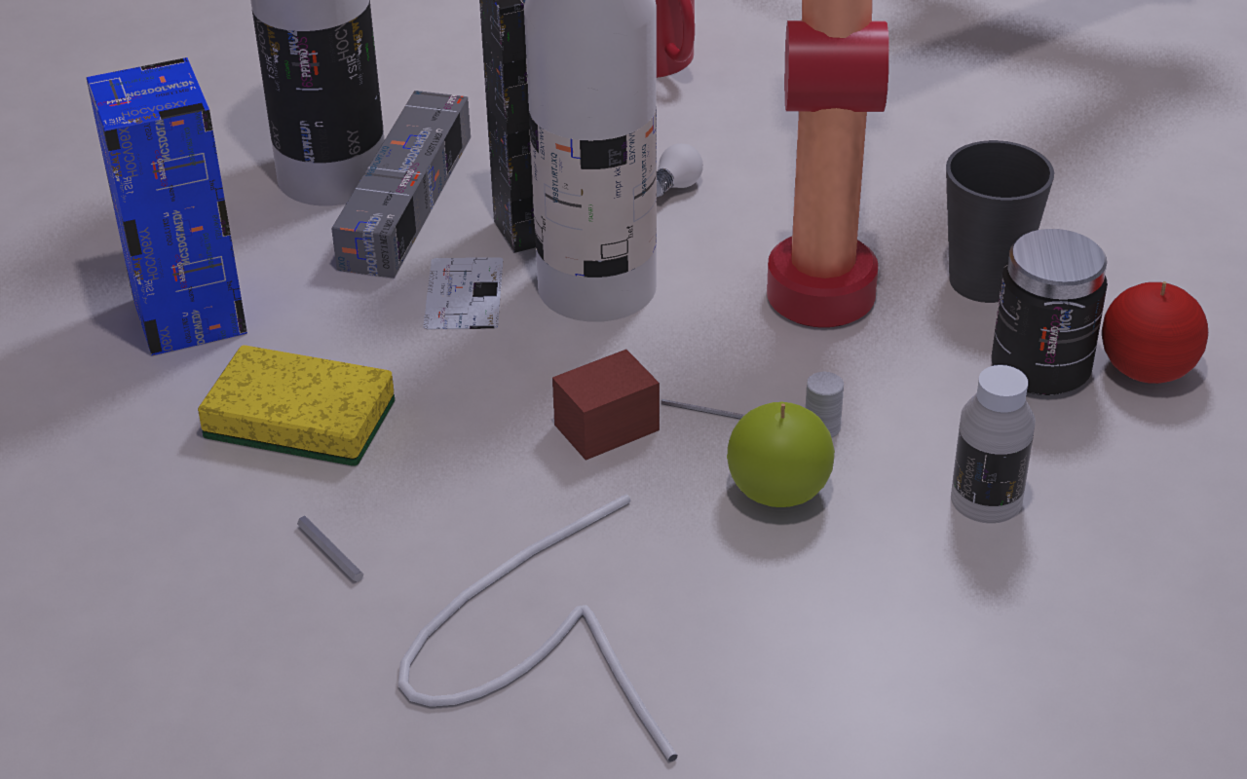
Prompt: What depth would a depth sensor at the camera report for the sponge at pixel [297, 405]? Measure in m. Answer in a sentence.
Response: From the viewpoint of this photo, the sponge at pixel [297, 405] is 1.34 meters away.

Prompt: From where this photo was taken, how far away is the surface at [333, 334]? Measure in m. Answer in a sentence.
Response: The surface at [333, 334] sits 1.44 meters from the camera.

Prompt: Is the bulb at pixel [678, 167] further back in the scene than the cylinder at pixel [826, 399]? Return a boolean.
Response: True

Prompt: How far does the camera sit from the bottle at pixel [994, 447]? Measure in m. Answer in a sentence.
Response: The bottle at pixel [994, 447] is at a depth of 1.24 meters.

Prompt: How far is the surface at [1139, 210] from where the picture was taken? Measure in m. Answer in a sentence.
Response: The distance from the camera to the surface at [1139, 210] is 1.55 meters.

